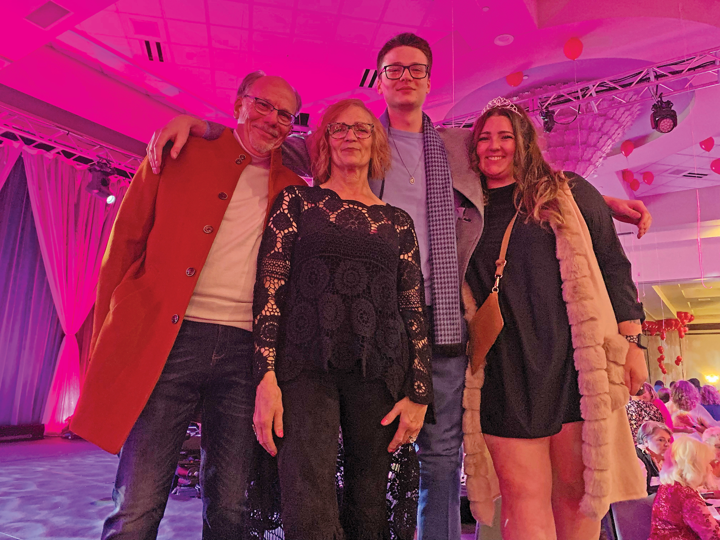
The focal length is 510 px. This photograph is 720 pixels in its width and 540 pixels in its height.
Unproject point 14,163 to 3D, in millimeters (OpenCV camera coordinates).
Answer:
(-5031, -1553, 7406)

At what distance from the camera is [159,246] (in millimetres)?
1668

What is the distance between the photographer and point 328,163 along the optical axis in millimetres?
1842

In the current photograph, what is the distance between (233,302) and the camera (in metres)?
1.69

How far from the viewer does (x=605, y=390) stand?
1.71 m

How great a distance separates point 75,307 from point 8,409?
5.59 feet

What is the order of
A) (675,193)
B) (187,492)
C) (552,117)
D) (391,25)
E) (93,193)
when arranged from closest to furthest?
(187,492) < (391,25) < (552,117) < (93,193) < (675,193)

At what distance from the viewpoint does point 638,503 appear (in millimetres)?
2832

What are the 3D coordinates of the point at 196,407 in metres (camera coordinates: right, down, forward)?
(-0.54, 0.45, 1.68)

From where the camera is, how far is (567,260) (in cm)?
182

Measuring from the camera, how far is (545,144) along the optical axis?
6.83ft

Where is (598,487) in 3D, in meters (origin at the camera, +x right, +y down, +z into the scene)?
(0.77, 0.70, 1.65)

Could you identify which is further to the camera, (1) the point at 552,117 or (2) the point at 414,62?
(1) the point at 552,117

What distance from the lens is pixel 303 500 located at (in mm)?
1346

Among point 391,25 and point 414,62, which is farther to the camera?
point 391,25

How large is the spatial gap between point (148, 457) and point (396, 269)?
94 centimetres

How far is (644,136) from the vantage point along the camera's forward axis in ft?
27.9

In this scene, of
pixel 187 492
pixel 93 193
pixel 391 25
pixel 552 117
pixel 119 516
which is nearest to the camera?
pixel 119 516

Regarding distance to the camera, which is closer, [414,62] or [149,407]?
[149,407]

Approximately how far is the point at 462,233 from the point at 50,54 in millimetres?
6708

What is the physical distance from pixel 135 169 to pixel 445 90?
16.9 feet

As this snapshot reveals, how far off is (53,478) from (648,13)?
718cm

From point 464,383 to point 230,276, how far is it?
0.93m
